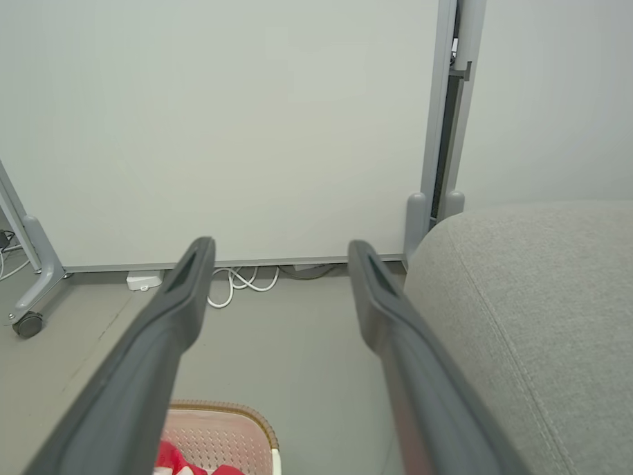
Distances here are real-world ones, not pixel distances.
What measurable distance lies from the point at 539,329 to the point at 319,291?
596mm

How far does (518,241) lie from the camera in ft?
1.285

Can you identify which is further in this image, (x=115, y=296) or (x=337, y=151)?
(x=115, y=296)

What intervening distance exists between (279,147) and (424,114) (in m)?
0.292

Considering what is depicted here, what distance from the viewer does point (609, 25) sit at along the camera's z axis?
1.919ft

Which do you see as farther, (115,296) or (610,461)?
(115,296)

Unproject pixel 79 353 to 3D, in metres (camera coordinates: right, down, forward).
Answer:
(-0.534, 0.263, 0.705)

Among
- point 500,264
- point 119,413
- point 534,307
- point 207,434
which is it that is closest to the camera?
point 119,413

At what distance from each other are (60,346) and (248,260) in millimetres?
482

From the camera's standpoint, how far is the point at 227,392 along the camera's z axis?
626mm

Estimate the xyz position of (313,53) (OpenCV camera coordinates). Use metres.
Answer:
(-0.008, -0.336, 0.607)

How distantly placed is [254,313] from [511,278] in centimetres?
58.7

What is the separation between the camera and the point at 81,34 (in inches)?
22.50

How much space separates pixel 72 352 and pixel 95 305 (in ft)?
0.500

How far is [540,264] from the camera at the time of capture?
0.351m

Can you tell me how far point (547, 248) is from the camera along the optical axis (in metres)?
0.370

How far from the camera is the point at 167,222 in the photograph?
0.790 metres

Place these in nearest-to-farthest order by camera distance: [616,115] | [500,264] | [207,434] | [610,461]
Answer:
[610,461] → [500,264] → [207,434] → [616,115]

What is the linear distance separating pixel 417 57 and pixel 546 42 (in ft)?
0.722

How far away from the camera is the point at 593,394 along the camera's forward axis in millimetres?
238

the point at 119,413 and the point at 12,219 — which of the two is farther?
the point at 12,219

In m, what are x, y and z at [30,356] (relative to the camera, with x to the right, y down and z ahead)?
(-0.656, 0.274, 0.699)

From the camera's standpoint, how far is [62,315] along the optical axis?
808 millimetres
